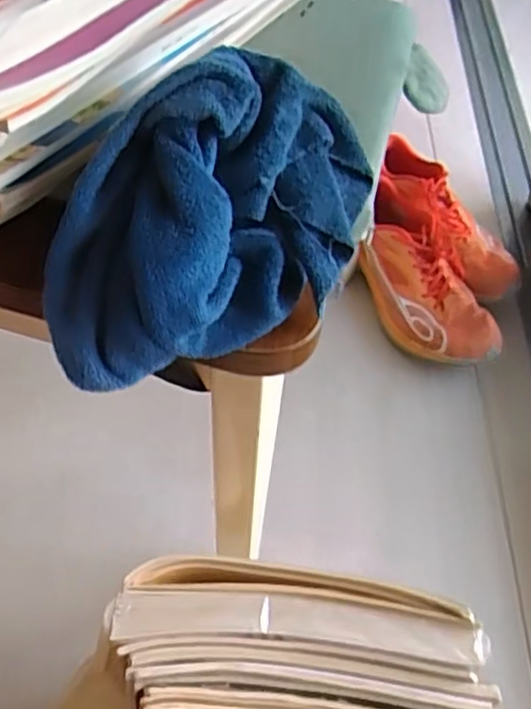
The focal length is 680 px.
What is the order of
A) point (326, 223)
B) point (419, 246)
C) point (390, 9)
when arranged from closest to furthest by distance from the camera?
point (326, 223)
point (390, 9)
point (419, 246)

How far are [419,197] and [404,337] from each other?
0.626 ft

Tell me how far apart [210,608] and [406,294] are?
0.557 meters

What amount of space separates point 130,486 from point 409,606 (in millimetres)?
435

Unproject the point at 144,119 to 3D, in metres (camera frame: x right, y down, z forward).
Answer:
(-0.050, -0.096, 0.276)

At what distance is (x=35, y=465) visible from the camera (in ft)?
2.423

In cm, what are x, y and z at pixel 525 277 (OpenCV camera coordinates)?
(32.4, -9.6, 84.5)

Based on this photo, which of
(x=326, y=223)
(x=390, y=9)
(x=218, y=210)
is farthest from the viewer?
(x=390, y=9)

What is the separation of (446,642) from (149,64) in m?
0.328

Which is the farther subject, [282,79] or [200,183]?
[282,79]

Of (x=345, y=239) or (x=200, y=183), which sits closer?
(x=200, y=183)

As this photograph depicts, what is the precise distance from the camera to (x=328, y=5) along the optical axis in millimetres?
448

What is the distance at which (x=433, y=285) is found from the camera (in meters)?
0.818

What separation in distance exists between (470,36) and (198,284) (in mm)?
1670

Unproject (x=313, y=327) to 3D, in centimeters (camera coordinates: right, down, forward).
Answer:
(2.1, -1.2, 30.6)

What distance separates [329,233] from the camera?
0.297 metres

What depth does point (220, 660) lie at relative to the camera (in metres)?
0.346

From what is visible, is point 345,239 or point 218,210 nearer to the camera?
point 218,210

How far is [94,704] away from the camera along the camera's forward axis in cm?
49.3

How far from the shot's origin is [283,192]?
0.986 feet

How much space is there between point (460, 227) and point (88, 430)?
522mm

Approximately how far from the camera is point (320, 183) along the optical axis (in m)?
0.302

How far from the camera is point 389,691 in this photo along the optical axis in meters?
0.346
